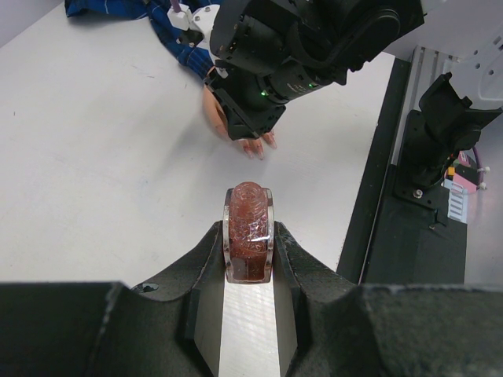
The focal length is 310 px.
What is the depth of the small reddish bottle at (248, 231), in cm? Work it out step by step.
Actual span ≈ 4.5 cm
Endpoints: (248, 182), (248, 283)
Span in the image = 283 - 182 = 101 px
Depth = focal length × actual span / span in the image = 310 × 4.5 / 101 = 13.8 cm
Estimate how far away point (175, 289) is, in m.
0.072
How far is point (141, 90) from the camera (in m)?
0.546
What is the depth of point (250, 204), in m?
0.129
